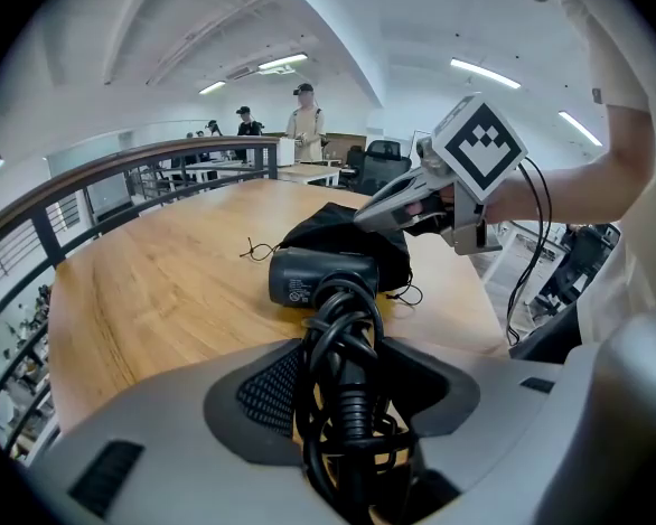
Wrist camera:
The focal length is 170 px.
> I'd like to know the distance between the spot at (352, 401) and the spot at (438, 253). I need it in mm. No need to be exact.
My estimate is 391 millimeters.
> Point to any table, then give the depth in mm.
(203, 241), 308 millimeters
